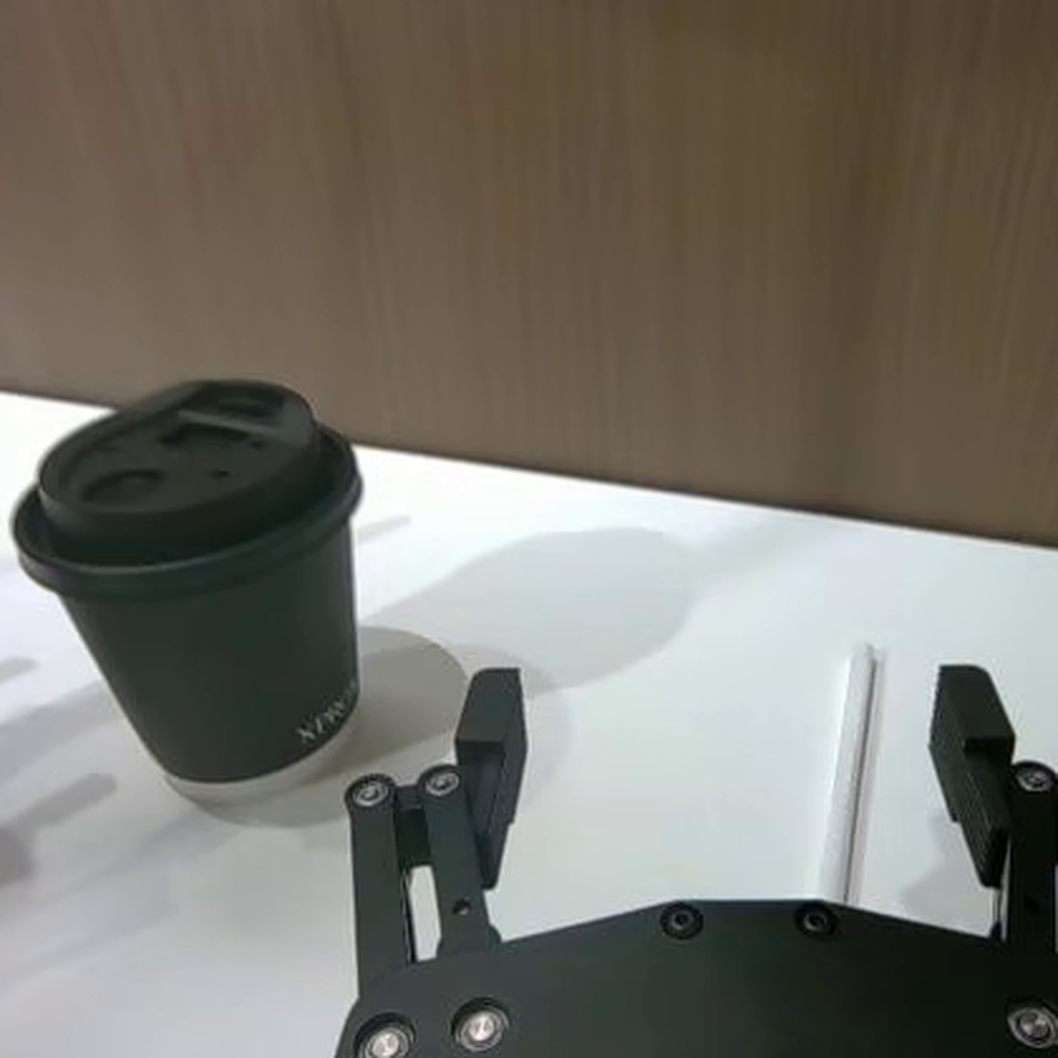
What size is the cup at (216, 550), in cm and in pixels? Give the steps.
Physical span: about 11.8 cm
Edge pixels: (122, 412), (346, 741)
Span in the image = sqrt((346 - 122)^2 + (741 - 412)^2) = 398 px
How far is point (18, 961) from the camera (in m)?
0.25
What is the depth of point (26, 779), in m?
0.30
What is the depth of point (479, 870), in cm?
13.9
